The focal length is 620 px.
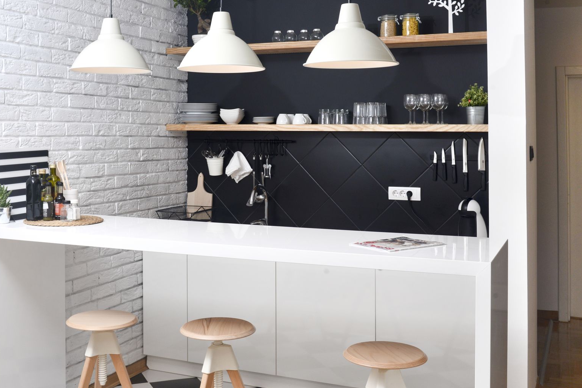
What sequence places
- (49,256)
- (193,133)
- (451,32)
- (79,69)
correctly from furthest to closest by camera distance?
1. (193,133)
2. (451,32)
3. (49,256)
4. (79,69)

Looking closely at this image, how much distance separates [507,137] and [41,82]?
2378mm

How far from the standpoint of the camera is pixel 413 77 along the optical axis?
3875mm

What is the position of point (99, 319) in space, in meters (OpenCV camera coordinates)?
(-0.86, 0.56, 2.78)

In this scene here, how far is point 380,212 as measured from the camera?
4.02 metres

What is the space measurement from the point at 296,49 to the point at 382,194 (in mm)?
1072

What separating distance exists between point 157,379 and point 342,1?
105 inches

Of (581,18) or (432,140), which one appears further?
(581,18)

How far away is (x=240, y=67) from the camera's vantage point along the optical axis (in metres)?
2.54

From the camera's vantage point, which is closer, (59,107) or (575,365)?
(59,107)

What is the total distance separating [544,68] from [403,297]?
2.80 meters

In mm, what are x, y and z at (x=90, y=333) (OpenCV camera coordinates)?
(-1154, 803, 3560)

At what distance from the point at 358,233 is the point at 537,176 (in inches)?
125

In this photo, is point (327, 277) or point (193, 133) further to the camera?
point (193, 133)

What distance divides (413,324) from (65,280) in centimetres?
189

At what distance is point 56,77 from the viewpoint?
128 inches

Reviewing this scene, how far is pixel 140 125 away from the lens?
3942 mm

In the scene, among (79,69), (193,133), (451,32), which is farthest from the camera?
(193,133)

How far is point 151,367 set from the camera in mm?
4068

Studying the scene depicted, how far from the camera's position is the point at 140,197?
3962mm

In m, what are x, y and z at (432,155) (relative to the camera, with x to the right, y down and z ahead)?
(0.88, -0.24, 3.89)

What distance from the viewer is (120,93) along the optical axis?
3.74 metres

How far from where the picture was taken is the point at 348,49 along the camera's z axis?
2.11 m
